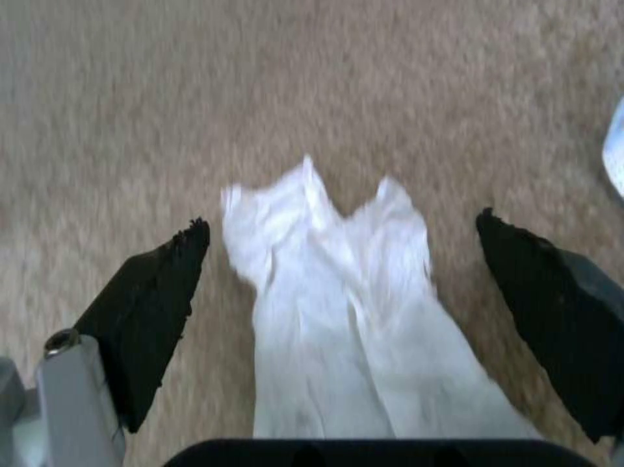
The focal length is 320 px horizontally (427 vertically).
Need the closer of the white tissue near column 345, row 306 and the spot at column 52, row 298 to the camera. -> The white tissue near column 345, row 306
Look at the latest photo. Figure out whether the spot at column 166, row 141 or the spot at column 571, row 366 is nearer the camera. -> The spot at column 571, row 366
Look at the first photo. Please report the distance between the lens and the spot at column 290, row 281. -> 4.8 inches
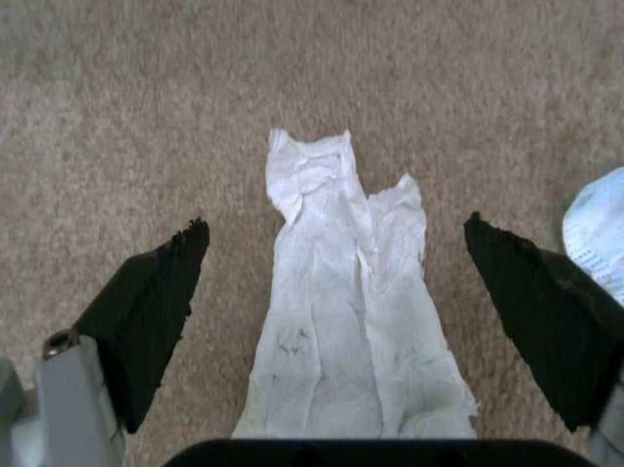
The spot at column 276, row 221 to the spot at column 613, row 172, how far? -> 6.2 inches
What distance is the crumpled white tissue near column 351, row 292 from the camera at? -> 5.4 inches
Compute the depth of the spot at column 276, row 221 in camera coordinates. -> 6.1 inches
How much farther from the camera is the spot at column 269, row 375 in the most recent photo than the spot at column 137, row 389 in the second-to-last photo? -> 2.2 inches
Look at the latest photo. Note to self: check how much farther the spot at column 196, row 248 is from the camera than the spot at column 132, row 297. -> 1.4 inches
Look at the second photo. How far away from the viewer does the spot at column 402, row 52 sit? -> 6.7 inches
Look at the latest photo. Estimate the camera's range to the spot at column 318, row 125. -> 6.5 inches
